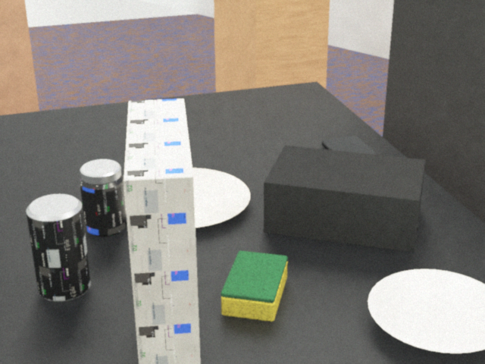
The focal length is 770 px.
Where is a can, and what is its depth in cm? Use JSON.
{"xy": [58, 247], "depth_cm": 91.6}
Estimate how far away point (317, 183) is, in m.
1.06
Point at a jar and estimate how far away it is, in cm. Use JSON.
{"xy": [103, 197], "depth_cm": 106.3}
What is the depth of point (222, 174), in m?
1.25
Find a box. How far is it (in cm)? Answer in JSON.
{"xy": [162, 232], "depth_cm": 69.7}
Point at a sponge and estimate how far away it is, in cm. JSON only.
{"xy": [255, 286], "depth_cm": 92.6}
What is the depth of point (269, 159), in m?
1.33
